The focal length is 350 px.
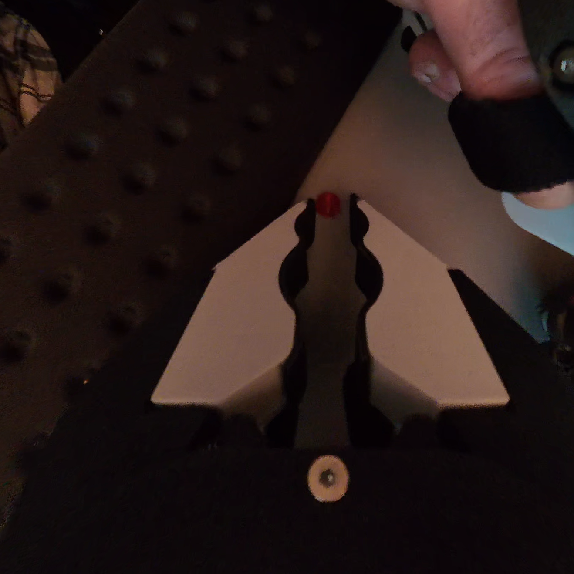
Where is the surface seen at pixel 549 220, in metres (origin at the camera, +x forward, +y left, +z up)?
(0.091, -0.076, 0.019)

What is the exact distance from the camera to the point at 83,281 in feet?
0.427

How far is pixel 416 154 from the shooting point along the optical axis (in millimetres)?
154

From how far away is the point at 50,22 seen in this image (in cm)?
28.0

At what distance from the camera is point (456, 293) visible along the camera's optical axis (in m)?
0.083

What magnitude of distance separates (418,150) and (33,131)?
15.5cm

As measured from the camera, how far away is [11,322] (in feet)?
0.423

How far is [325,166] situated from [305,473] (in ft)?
0.425

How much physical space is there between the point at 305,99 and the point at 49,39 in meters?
0.251

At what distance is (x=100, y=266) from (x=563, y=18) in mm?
141

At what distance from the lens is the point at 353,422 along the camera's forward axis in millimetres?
145

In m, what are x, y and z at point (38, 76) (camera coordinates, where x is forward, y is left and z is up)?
(0.236, 0.161, 0.139)

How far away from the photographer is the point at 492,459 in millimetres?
56

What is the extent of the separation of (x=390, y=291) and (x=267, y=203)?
73 millimetres

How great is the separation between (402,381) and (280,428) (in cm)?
8.6

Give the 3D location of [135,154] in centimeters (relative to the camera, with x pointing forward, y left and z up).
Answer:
(13.4, 5.5, 5.0)

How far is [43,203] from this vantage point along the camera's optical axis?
0.132 meters

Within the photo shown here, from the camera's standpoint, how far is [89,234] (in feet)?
0.432
